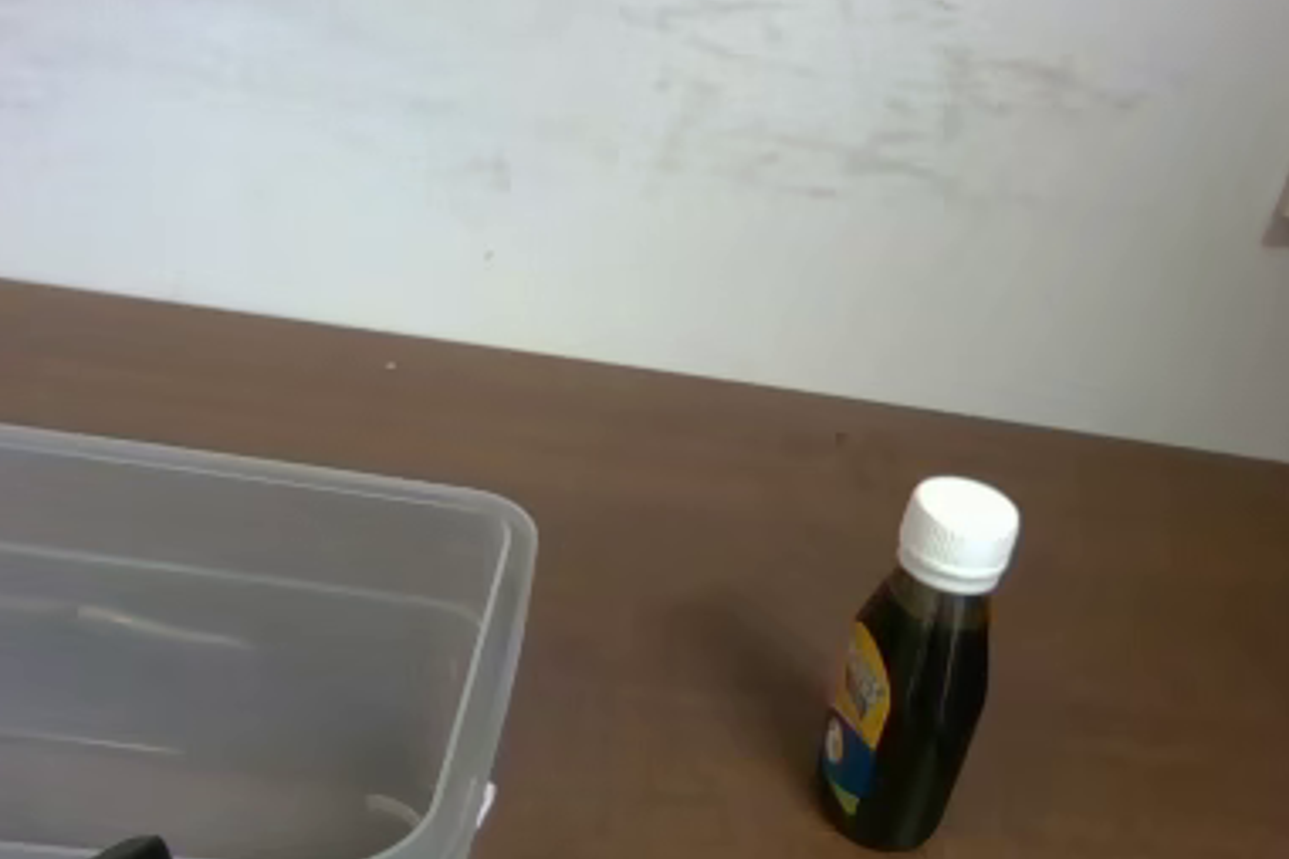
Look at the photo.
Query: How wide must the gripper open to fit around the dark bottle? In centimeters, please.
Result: 4.0
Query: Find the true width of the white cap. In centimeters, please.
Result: 2.9
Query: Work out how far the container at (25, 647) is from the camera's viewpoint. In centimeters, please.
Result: 29.6
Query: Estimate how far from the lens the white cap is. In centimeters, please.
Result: 29.4
